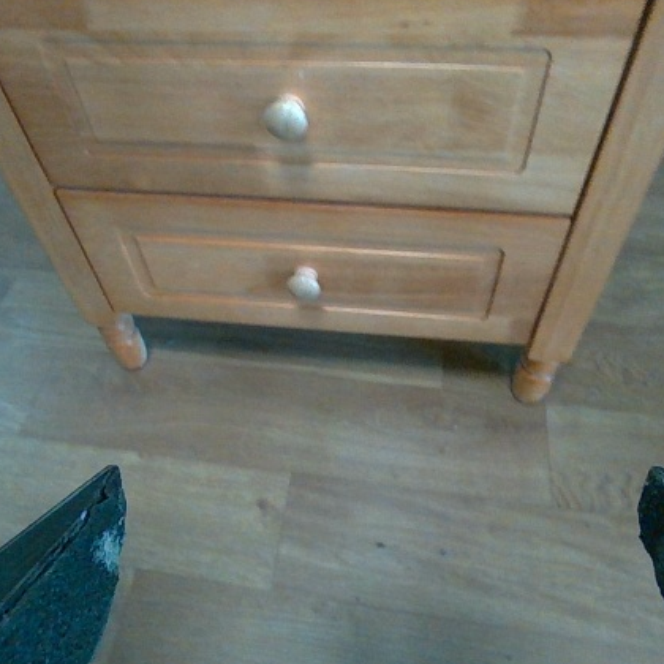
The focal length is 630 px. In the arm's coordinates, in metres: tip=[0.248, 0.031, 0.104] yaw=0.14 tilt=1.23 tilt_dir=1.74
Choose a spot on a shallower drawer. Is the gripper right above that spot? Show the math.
Shallower drawer: pixel (206, 266)
Spot straight below the gripper: below the picture
Error right in the picture ≈ -0.120 m
Error up in the picture ≈ 0.329 m
Picture right, in the arm's axes = (cos(yaw), sin(yaw)) = (cos(0.14), sin(0.14)) = (0.990, 0.140)
Picture up, in the arm's axes = (-sin(yaw), cos(yaw)) = (-0.140, 0.990)
Move = error right · picture right + error up · picture up = -0.120 · (0.990, 0.140) + 0.329 · (-0.140, 0.990) = (-0.165, 0.309) m
New position = tip + move = (0.248, 0.031) + (-0.165, 0.309) = (0.083, 0.340) m
Length of the move = √((-0.165)² + 0.309²) = 0.350 m
Lined up (within 0.02 m)? 0.350 ≥ 0.02, so no
